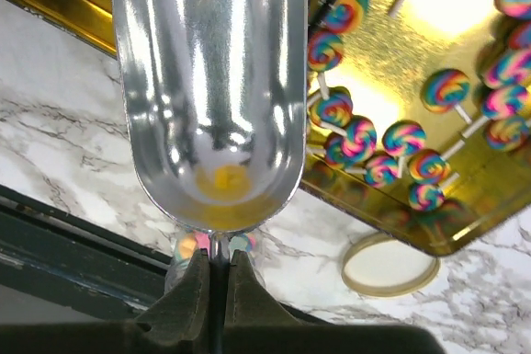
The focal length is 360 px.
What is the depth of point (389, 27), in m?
0.201
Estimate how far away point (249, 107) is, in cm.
10.9
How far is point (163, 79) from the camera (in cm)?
10.9
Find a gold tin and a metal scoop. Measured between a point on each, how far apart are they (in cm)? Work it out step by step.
Gold tin: pixel (442, 28), depth ~ 20.0 cm
Metal scoop: pixel (213, 56), depth ~ 10.3 cm
Offset across the image ~ 13.4 cm
Depth offset = 20.0 - 10.3 = 9.7 cm
Distance = sqrt(offset across the image**2 + depth offset**2) = sqrt(13.4**2 + 9.7**2) = 16.5 cm
